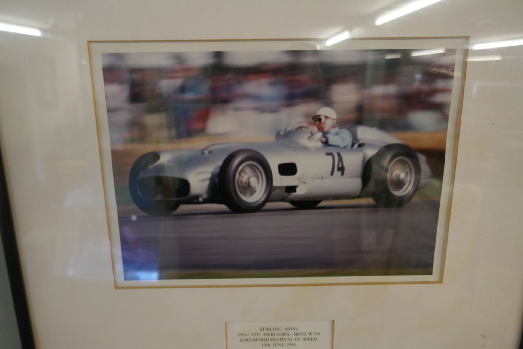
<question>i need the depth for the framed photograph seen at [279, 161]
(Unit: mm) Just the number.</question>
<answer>319</answer>
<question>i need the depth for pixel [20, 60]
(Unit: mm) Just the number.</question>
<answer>303</answer>
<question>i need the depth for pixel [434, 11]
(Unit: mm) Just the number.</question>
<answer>299</answer>
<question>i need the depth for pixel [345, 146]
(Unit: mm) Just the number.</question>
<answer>319</answer>
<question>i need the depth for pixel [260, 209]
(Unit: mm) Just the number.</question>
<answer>325</answer>
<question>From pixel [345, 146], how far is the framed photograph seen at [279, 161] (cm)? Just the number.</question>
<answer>6.1</answer>
